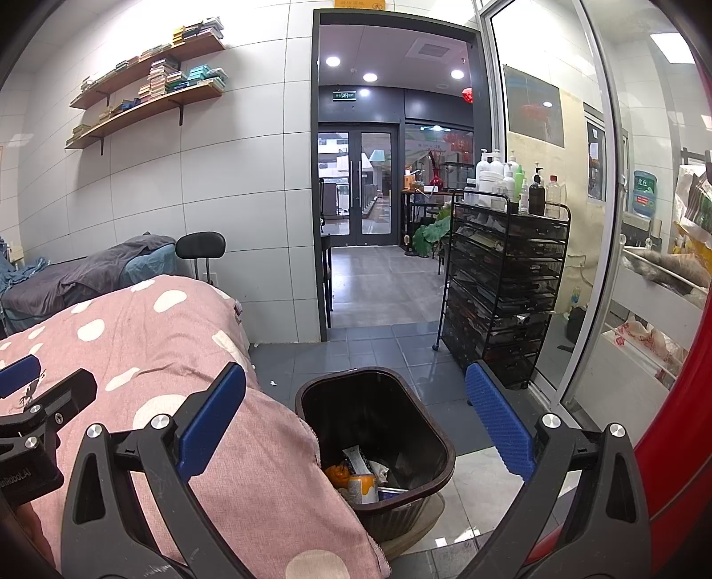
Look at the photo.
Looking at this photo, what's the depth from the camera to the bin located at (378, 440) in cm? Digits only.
60.3
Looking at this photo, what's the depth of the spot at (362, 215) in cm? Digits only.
451.1
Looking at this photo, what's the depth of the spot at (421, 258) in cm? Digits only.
396.5
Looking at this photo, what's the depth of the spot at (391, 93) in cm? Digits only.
366.6
